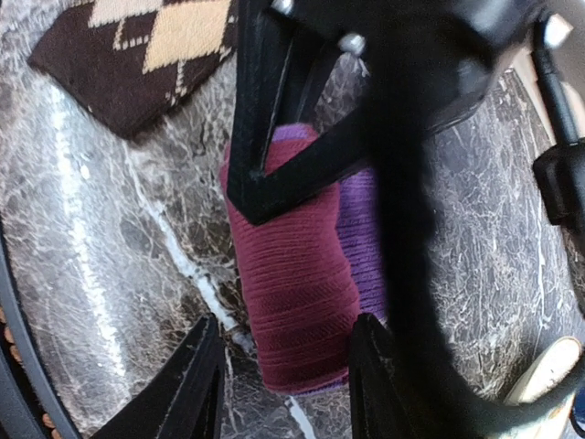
[request] Could you work out how far sideways the hand must move to line up with the maroon sock at <302, 297>?
[reply] right 0.4 centimetres
[request] If the gripper moves 3 centimetres in the direction it points, is it still short of the fabric at <129, 57>, or not? (Y/N)
[reply] Y
[request] Operator check: the fabric at <129, 57> left or right of TCP?
[reply] left
